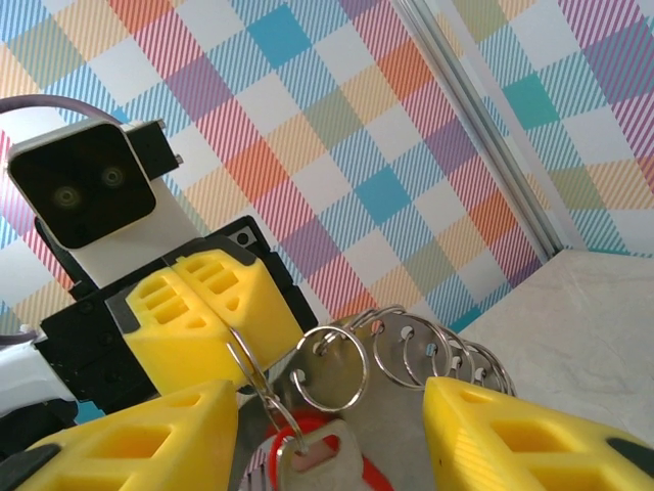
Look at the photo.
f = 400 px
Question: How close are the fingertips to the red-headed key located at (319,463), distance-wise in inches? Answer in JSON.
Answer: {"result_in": 1.0}

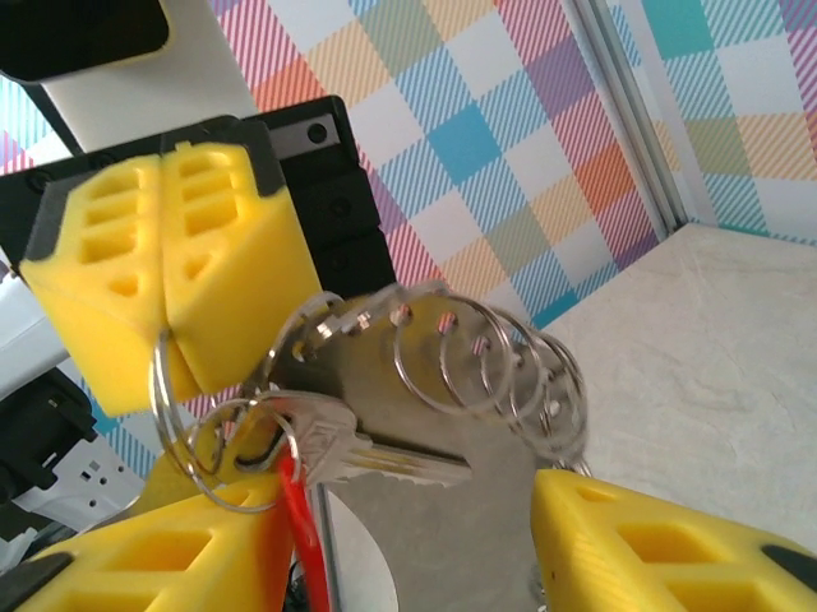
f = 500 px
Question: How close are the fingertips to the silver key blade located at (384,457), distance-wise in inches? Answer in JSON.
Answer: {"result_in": 0.3}

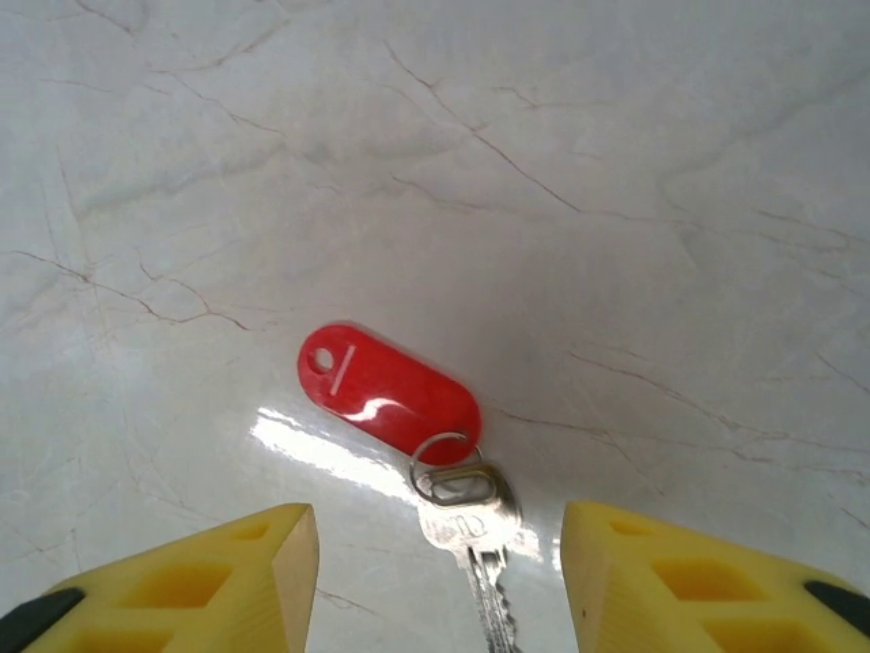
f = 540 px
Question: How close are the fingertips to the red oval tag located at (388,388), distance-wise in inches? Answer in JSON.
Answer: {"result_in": 1.7}

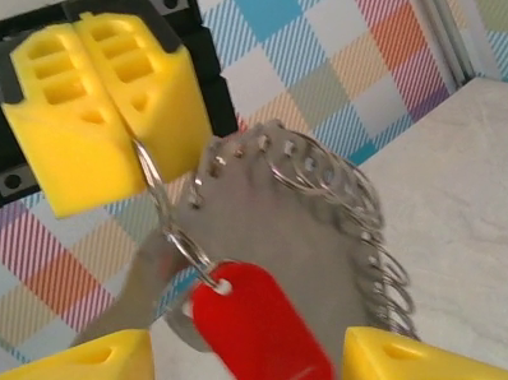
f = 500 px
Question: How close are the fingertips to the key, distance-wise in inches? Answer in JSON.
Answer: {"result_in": 1.2}

